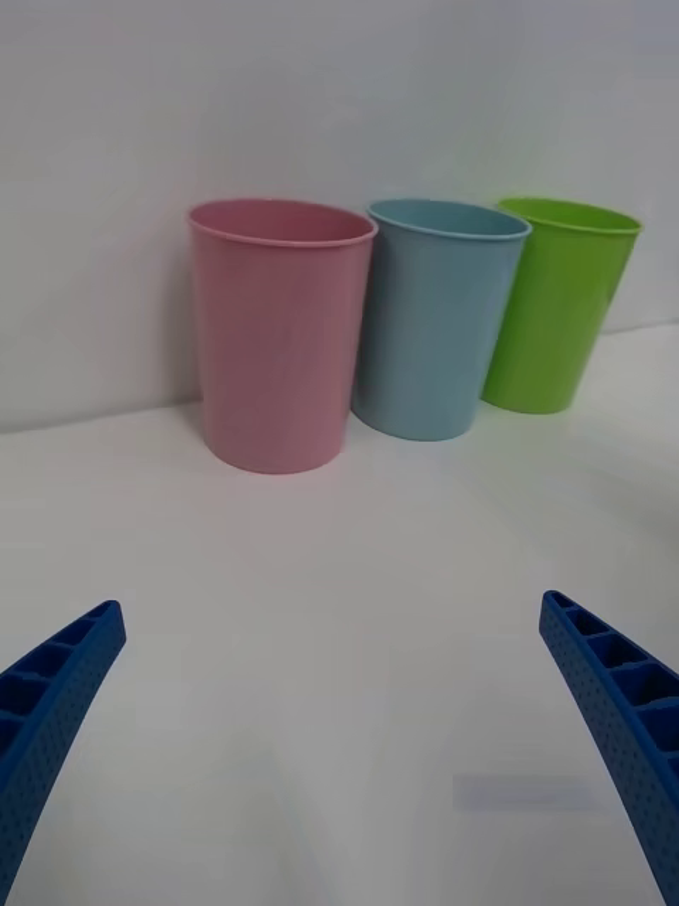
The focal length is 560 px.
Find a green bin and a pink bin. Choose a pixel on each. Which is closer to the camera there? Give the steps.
Green bin: at (558, 306), depth ≈ 61.7 cm
Pink bin: at (276, 341), depth ≈ 47.0 cm
Comparison: 47.0 < 61.7
Closer: pink bin
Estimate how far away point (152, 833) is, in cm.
28.3
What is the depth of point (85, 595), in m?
0.408
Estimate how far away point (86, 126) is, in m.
0.460
